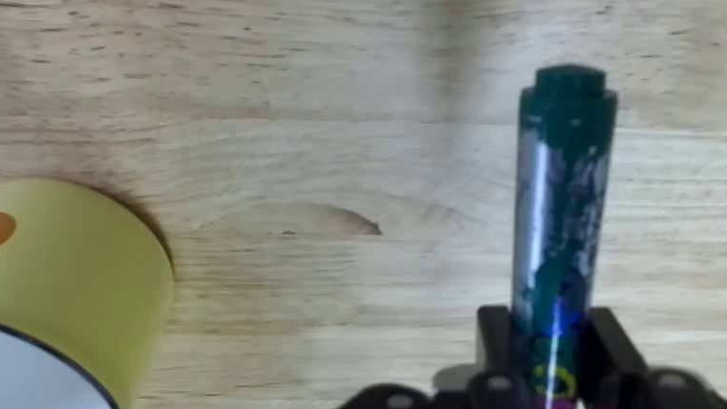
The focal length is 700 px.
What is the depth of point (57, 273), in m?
0.227
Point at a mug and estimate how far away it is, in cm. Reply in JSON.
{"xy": [65, 277], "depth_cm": 22.9}
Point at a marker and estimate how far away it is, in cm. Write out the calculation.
Pixel: (566, 201)
Edges: (514, 248), (596, 258)
Apparent size = sqrt((596 - 514)**2 + (258 - 248)**2) = 83 px
Real size ~ 1.7 cm
Depth = focal length * real size / apparent size = 700 * 1.7 / 83 = 14.3 cm
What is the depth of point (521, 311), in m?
0.154
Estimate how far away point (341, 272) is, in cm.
30.1
